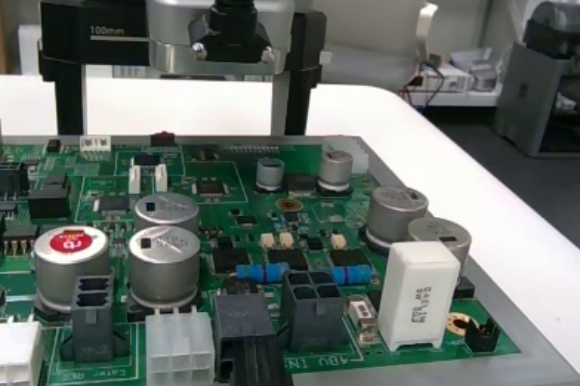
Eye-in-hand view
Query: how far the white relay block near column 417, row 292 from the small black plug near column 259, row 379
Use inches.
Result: 1.7 inches
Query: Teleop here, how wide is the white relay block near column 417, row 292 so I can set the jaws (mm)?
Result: 16 millimeters
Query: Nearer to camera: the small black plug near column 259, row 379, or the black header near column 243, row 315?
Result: the small black plug
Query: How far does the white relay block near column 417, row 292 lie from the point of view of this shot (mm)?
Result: 134 millimeters
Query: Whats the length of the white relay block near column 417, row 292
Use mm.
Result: 25 millimeters
